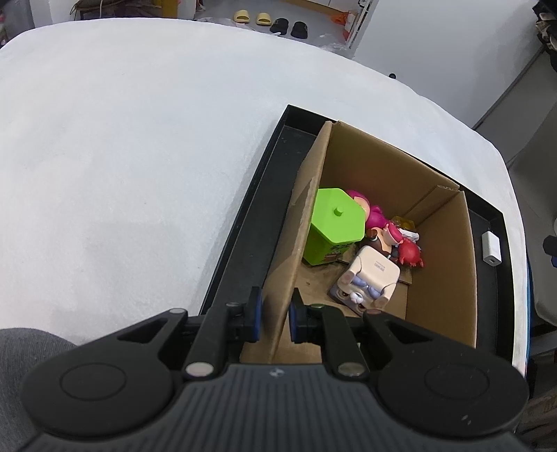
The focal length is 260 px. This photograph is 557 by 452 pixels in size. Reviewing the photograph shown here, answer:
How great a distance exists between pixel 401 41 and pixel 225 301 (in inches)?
56.79

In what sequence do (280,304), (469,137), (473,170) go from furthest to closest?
1. (469,137)
2. (473,170)
3. (280,304)

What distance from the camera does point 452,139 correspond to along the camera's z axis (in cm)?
40.4

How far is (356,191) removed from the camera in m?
0.215

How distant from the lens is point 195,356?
6.3cm

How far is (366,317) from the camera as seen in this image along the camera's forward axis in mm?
89

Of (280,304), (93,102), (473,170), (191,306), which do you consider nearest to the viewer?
(280,304)

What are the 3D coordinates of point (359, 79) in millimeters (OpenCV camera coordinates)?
(155, -286, 408)

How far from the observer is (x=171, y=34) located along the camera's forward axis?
1.227 feet

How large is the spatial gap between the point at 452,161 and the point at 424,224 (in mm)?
240

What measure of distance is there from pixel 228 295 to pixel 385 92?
0.449 metres

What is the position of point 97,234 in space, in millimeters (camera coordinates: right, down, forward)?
(-165, 2, 198)

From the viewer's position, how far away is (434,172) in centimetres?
18.2

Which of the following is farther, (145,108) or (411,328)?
(145,108)

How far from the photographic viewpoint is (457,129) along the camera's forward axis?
1.429 feet

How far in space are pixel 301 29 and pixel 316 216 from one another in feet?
5.561

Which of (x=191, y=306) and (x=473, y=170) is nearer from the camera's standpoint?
(x=191, y=306)

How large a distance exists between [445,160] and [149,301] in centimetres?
46.4

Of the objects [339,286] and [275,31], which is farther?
[275,31]

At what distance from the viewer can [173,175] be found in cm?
24.0

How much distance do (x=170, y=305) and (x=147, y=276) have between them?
3.2 centimetres

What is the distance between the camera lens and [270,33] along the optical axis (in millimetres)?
1248

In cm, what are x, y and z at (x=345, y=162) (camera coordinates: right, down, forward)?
(5.5, -5.5, 19.6)
